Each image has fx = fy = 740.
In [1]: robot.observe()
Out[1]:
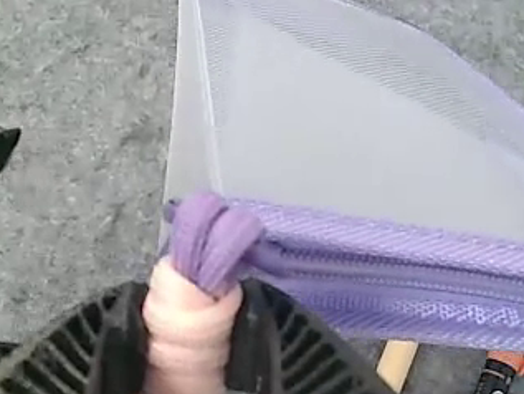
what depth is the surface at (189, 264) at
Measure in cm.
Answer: 12.4 cm.
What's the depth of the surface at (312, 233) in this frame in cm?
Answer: 14.0 cm.
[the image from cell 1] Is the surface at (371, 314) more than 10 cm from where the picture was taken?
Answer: Yes.
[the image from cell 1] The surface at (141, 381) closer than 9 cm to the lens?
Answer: No.
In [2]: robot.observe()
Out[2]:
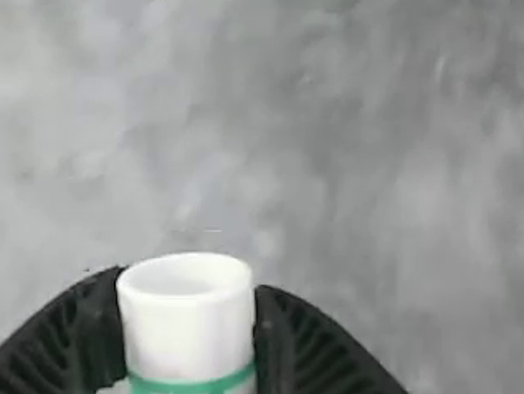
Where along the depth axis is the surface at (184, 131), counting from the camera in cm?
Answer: 15.4 cm.
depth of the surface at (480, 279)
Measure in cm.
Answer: 17.0 cm.
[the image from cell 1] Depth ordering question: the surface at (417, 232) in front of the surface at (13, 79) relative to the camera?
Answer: Yes.
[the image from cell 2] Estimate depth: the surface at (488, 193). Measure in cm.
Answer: 16.2 cm.
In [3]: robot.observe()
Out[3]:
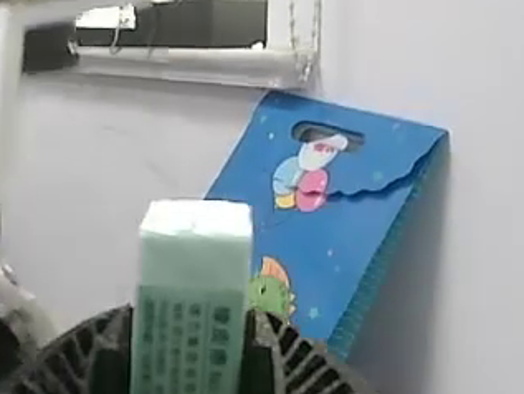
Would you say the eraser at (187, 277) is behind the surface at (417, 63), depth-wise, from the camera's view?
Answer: No.
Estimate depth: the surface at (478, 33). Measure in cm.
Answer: 50.6 cm.
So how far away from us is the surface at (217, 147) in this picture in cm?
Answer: 72.0 cm.
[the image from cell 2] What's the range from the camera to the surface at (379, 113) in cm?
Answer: 15.4 cm.
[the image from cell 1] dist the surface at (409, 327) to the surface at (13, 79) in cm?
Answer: 23.8 cm.
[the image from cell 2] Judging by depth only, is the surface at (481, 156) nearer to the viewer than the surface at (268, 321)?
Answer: No.
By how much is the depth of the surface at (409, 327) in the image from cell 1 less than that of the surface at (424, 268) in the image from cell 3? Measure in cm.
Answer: 39.9 cm.
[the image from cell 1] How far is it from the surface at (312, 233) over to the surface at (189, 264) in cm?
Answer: 2.7 cm.
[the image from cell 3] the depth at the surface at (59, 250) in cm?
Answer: 98.6 cm.
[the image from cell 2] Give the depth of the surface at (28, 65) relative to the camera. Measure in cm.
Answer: 14.7 cm.
